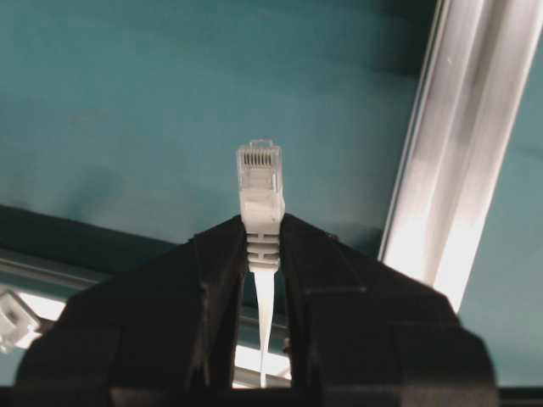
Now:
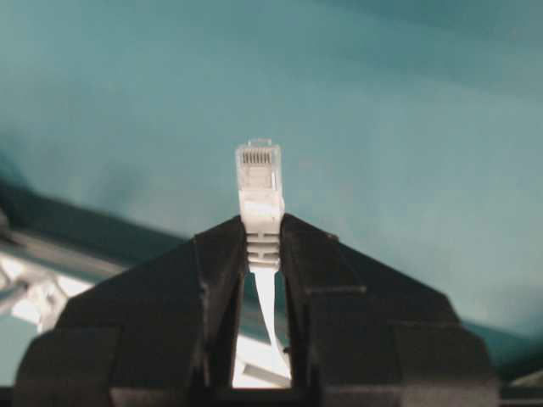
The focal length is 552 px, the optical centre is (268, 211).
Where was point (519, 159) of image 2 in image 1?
[272, 102]
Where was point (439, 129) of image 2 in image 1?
[200, 78]
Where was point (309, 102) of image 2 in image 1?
[83, 59]
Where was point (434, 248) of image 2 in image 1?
[212, 192]
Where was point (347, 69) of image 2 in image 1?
[113, 26]
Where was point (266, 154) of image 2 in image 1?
moved
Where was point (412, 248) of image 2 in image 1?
[193, 193]
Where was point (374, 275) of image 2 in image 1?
on the gripper
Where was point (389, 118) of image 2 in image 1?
[156, 70]
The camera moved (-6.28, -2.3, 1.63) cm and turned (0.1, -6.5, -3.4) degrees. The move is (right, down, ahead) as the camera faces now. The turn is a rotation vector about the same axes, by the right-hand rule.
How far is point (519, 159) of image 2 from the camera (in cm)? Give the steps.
Same point in image 1: (272, 102)
Lens distortion: small
With the camera's turn undone = (272, 102) rotated by (-0.1, 6.5, 3.4) degrees = (341, 104)
Shift in x = 341 - 519 = -178 px
Pixels from centre = 341 - 268 = 73 px
Depth = (focal length * move right - pixels from centre * move ahead) / shift = (552 * (-6.28) - 73 * 1.63) / (-178) = (-3466.56 - 118.99) / (-178) = -3585.55 / (-178) = 20.1 cm
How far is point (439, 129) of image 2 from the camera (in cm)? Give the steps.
Same point in image 1: (200, 78)
Lens distortion: small
With the camera's turn undone = (200, 78) rotated by (-0.1, 6.5, 3.4) degrees = (271, 78)
Shift in x = 271 - 439 = -168 px
Pixels from centre = 271 - 268 = 3 px
Depth = (focal length * move right - pixels from centre * move ahead) / shift = (552 * (-6.28) - 3 * 1.63) / (-168) = (-3466.56 - 4.89) / (-168) = -3471.45 / (-168) = 20.7 cm
